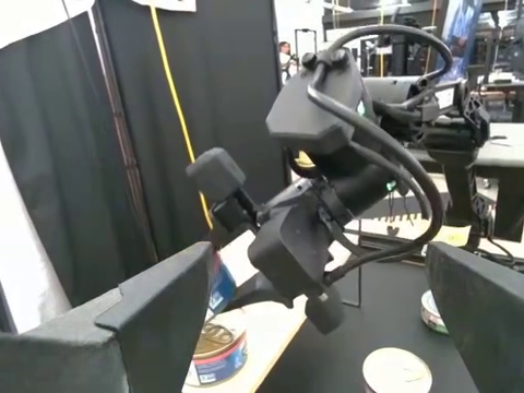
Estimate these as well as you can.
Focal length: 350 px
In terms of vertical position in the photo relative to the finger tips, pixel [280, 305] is further down.
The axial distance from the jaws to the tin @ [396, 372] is 269 millimetres.
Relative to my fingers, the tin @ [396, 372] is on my right.
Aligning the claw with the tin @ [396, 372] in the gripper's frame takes 140 millimetres to the right and 323 millimetres down.
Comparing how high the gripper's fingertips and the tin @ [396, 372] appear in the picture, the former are higher.
